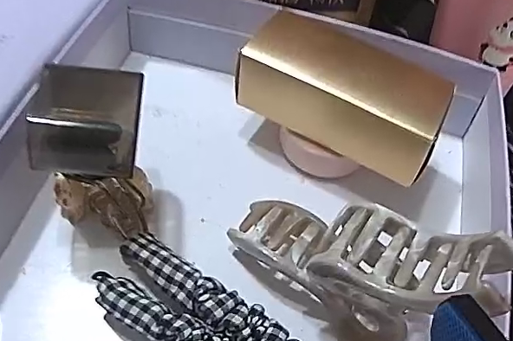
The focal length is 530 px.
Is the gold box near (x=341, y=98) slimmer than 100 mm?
Yes.
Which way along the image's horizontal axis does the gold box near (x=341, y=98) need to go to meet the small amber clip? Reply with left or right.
Left.
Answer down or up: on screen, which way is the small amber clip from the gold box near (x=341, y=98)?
Down.
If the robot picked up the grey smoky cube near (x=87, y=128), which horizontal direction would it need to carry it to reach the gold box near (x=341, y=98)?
Right.
